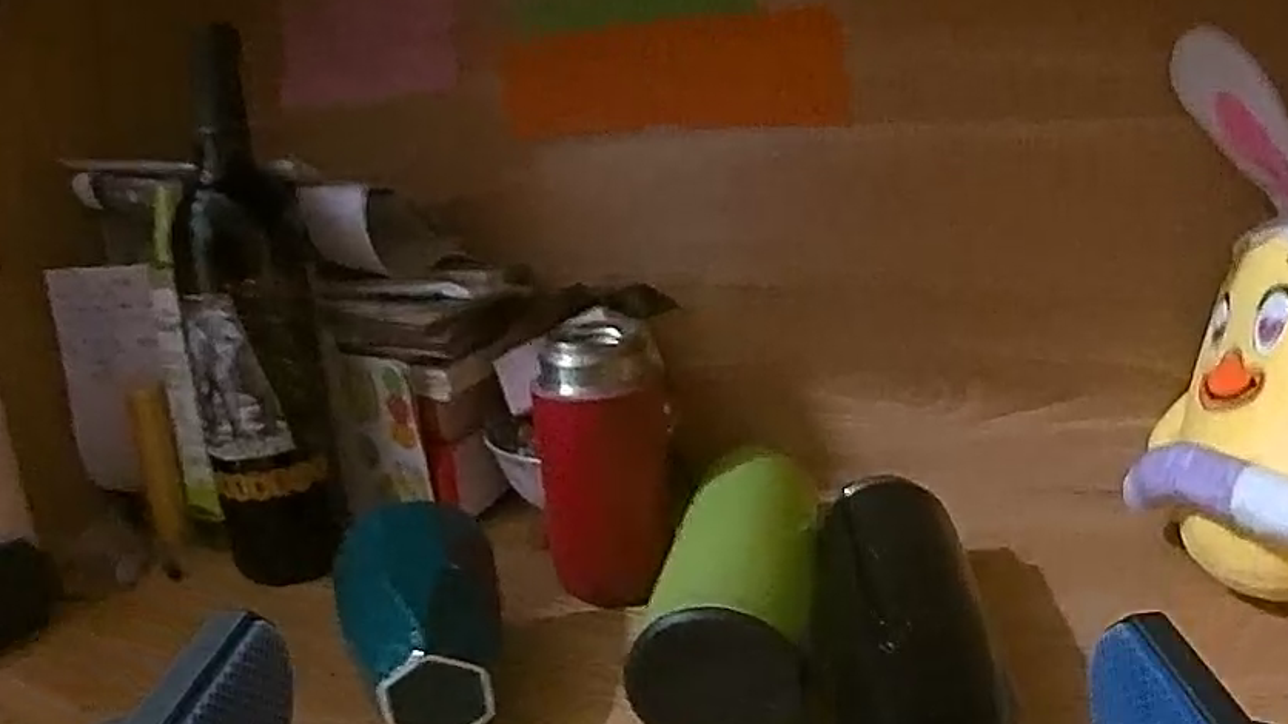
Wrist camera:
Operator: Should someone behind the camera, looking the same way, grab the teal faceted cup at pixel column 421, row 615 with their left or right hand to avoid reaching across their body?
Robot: left
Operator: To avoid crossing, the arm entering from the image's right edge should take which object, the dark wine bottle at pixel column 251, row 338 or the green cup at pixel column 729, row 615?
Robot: the green cup
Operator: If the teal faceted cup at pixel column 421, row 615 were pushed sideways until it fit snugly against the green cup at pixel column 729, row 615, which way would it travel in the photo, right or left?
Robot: right
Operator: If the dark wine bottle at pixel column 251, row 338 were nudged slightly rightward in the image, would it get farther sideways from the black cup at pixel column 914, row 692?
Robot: no
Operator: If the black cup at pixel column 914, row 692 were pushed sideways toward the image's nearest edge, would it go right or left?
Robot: right
